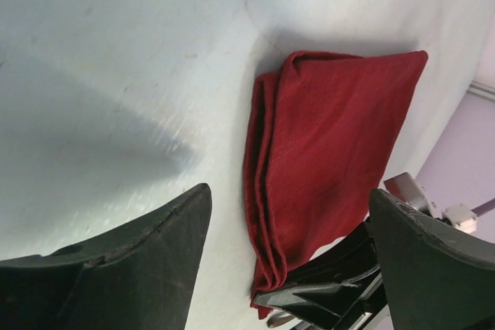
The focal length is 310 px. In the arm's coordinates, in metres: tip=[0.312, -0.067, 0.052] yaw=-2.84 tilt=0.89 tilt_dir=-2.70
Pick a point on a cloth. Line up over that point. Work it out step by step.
Cloth: pixel (331, 103)
Where the gripper would land: (226, 154)
Gap right in the picture: about 0.075 m
Gap up in the picture: about 0.000 m
Picture right, in the arm's axes = (cos(yaw), sin(yaw)) = (cos(-2.84), sin(-2.84)) = (-0.955, -0.297)
Picture up, in the arm's axes = (-sin(yaw), cos(yaw)) = (0.297, -0.955)
Move = gap right * picture right + gap up * picture up = 0.075 * (-0.955, -0.297) + 0.000 * (0.297, -0.955) = (-0.072, -0.022) m
Goal = tip + move = (0.312, -0.067) + (-0.072, -0.022) = (0.240, -0.089) m
Length of the move = sqrt((-0.072)^2 + (-0.022)^2) = 0.075 m
Lined up before the move (within 0.02 m)? 0.075 >= 0.02, so no
